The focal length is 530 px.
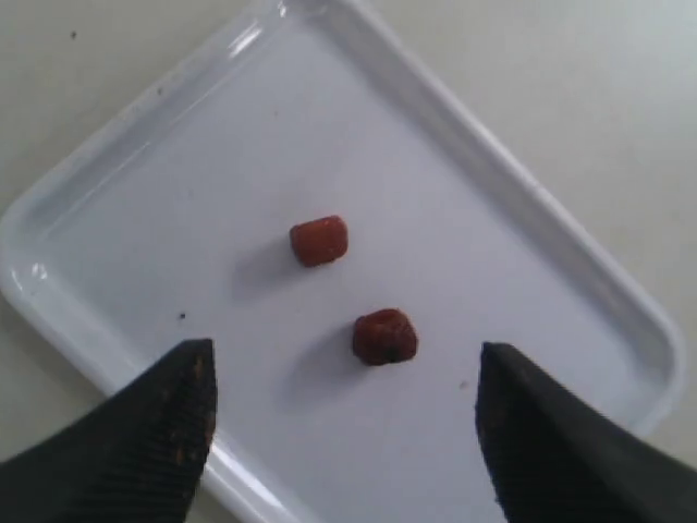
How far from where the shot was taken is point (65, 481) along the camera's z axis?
2.59 inches

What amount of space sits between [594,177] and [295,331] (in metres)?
0.165

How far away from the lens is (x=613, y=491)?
0.215ft

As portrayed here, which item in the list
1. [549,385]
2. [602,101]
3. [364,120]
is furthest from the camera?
[602,101]

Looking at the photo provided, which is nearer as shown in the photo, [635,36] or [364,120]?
[364,120]

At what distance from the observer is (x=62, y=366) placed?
22.0 centimetres

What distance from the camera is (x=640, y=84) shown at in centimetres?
27.8

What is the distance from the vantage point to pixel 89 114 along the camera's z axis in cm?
22.9

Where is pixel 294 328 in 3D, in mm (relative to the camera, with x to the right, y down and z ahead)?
(-23, 40, 234)

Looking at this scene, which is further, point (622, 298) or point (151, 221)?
point (622, 298)

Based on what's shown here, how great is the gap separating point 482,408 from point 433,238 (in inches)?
5.43

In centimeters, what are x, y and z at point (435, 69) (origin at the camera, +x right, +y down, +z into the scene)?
(4.2, -8.1, 25.9)

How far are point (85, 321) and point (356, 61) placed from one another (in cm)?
16.3

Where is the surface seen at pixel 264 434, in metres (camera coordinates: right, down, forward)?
(-0.035, 0.084, 0.229)

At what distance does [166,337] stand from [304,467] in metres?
0.081

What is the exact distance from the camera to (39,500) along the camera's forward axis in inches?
2.40

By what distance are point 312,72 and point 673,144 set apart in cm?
18.8

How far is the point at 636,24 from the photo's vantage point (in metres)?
0.281

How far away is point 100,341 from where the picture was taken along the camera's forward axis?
22.1 cm

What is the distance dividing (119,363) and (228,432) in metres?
0.053

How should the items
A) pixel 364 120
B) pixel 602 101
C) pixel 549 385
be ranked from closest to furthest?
pixel 549 385 < pixel 364 120 < pixel 602 101

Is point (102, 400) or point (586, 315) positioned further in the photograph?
point (586, 315)

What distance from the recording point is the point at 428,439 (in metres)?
0.241
